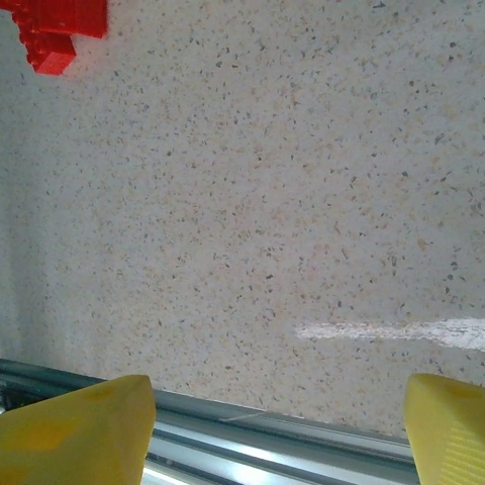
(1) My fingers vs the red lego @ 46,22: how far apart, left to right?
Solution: left 6.4 inches
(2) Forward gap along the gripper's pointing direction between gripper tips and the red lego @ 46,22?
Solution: around 9.8 inches
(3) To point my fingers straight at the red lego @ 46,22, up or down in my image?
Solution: up
